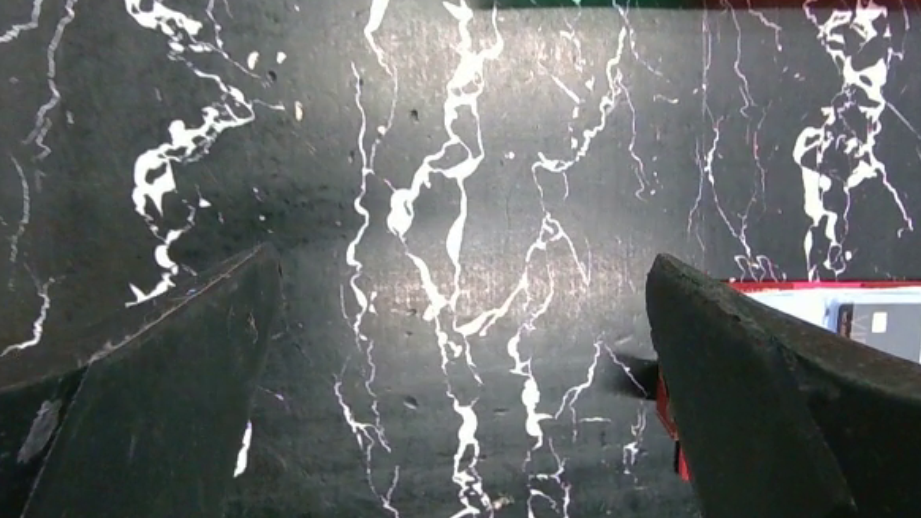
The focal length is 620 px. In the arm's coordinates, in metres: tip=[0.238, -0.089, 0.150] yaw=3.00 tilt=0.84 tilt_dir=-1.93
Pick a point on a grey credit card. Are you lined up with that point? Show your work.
Grey credit card: pixel (888, 328)
Spot straight below the gripper: (398, 211)
Offset right in the picture ~ 0.262 m
Offset up in the picture ~ -0.068 m
Picture right, in the arm's axes = (cos(yaw), sin(yaw)) = (cos(3.00), sin(3.00)) = (-0.990, 0.141)
Picture up, in the arm's axes = (-sin(yaw), cos(yaw)) = (-0.141, -0.990)
Move = offset right * picture right + offset up * picture up = 0.262 * (-0.990, 0.141) + (-0.068) * (-0.141, -0.990) = (-0.250, 0.104) m
New position = tip + move = (0.238, -0.089) + (-0.250, 0.104) = (-0.012, 0.015) m
Distance to move = sqrt((-0.250)**2 + 0.104**2) = 0.271 m
Lined up (within 0.02 m)? 0.271 >= 0.02, so no
